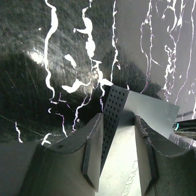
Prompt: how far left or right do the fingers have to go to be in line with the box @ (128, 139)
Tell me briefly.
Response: It's 0.7 cm to the right.

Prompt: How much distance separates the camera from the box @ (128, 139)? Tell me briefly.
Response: It's roughly 15.0 cm from the lens.

